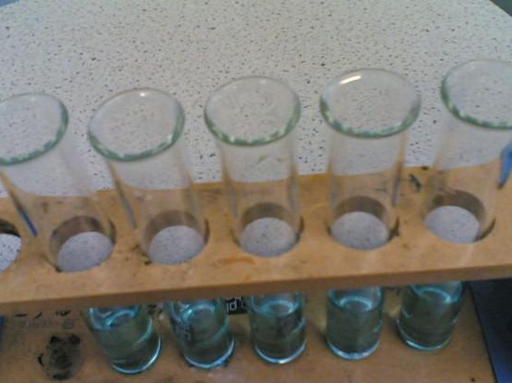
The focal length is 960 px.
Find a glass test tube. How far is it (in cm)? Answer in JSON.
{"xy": [477, 146], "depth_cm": 32.1}
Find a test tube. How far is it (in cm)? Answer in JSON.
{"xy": [258, 161], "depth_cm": 31.4}
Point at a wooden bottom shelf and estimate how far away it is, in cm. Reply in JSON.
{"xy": [229, 381], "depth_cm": 36.7}
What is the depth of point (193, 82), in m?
0.471
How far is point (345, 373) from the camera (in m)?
0.365
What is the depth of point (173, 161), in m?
0.317
